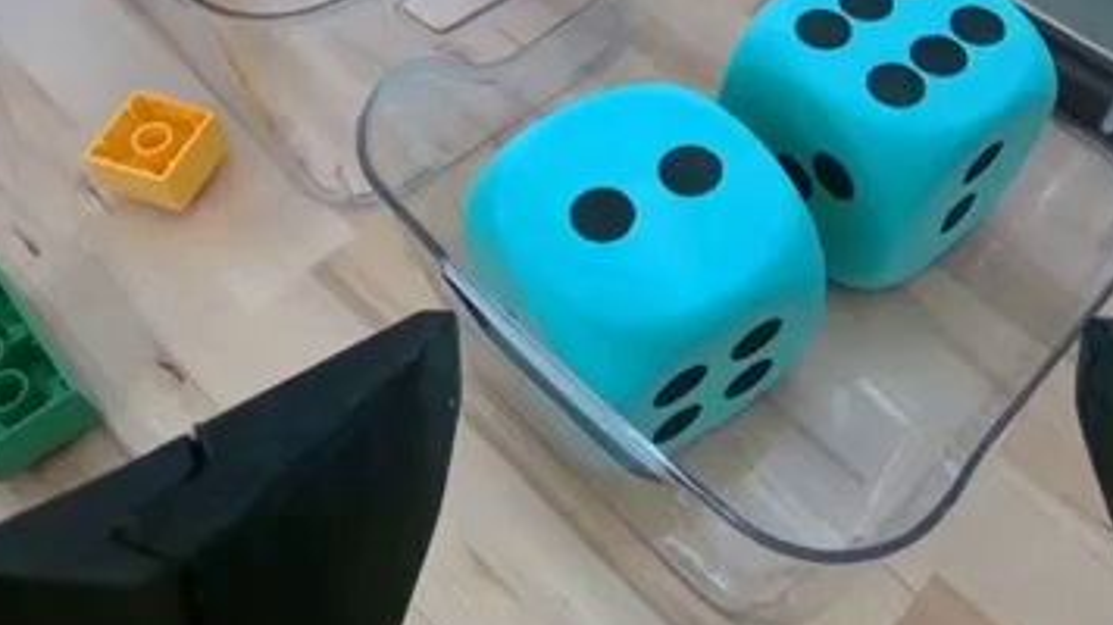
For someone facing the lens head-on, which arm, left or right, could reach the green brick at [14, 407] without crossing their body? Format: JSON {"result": "right"}
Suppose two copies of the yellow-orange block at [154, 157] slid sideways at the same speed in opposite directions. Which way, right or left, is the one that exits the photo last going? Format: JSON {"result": "right"}
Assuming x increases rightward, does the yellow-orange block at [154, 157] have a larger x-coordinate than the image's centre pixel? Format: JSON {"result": "no"}
